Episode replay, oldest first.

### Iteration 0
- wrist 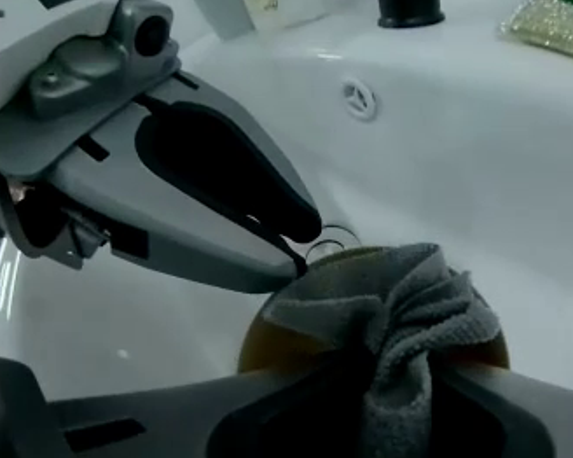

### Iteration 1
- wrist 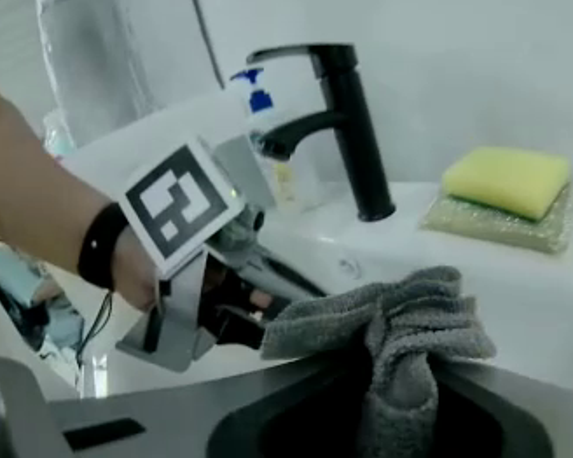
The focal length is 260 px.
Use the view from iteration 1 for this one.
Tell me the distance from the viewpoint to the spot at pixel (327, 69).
The distance from the camera to the spot at pixel (327, 69) is 0.215 m.
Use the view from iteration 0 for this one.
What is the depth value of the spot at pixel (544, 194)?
Looking through the camera, the spot at pixel (544, 194) is about 0.084 m away.
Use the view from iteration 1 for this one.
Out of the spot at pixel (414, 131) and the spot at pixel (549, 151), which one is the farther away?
Of the spot at pixel (414, 131) and the spot at pixel (549, 151), the more distant from the viewpoint is the spot at pixel (414, 131).
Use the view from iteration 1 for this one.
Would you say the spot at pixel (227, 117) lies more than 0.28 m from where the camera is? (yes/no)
Yes
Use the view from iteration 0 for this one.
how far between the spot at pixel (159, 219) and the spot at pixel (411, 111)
The spot at pixel (411, 111) lies at a distance from the spot at pixel (159, 219) of about 0.129 m.
